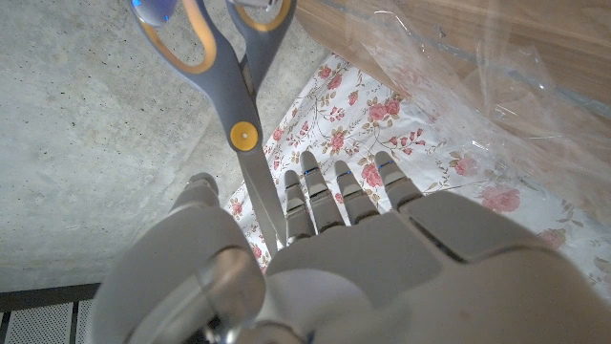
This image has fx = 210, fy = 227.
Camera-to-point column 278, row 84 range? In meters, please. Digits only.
0.958
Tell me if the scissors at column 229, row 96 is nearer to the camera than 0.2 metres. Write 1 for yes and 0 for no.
1
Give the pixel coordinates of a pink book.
Not visible.
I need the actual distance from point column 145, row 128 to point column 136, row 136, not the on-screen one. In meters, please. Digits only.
0.043
